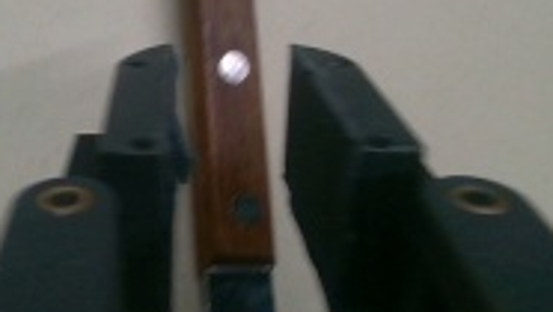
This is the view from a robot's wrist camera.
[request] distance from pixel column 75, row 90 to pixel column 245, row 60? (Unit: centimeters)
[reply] 3.4 centimeters
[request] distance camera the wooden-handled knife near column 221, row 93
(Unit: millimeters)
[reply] 114 millimeters
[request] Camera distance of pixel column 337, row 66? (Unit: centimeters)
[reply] 9.4 centimeters
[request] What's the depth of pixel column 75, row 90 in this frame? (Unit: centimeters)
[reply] 12.2 centimeters
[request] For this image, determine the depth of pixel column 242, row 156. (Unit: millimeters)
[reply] 111 millimeters
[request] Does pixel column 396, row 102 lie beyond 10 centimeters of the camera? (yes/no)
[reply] yes
